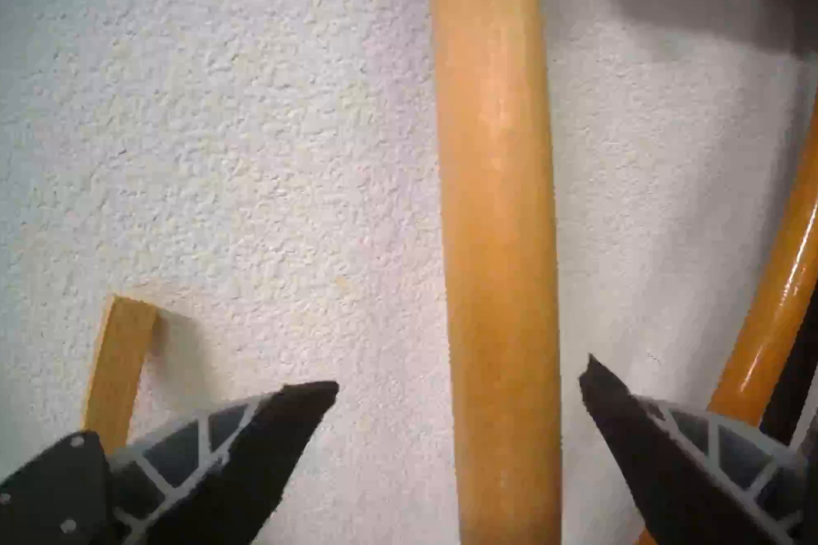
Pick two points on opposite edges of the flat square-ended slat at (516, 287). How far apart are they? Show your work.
Actual size ≈ 2.8 cm
Edge pixels: (446, 291), (557, 286)
Size in the image = sqrt((557 - 446)^2 + (291 - 286)^2) = 111 px
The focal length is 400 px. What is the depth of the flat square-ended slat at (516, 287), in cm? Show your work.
Distance = focal length * actual size / size in the image = 400 * 2.8 / 111 = 10.1 cm
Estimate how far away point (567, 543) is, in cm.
31.1
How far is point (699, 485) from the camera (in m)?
0.06
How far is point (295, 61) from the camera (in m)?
0.15
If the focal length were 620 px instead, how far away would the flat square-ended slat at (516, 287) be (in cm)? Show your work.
Distance = focal length * actual size / size in the image = 620 * 2.8 / 111 = 15.6 cm
